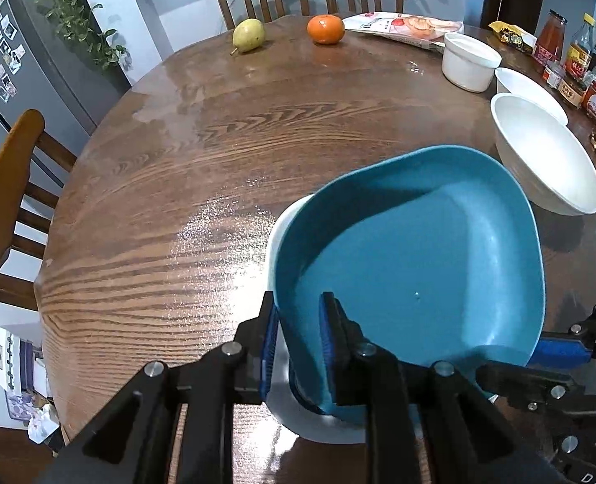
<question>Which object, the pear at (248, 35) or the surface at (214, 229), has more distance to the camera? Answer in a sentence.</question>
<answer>The farther one is the pear at (248, 35).</answer>
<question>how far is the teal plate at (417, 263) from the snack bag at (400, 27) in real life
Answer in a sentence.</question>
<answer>The distance is about 41.4 centimetres.</answer>
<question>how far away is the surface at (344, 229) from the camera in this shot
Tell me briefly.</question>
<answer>12.1 centimetres from the camera.</answer>
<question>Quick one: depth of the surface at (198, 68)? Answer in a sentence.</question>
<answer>The camera is 35.0 centimetres from the surface at (198, 68).</answer>
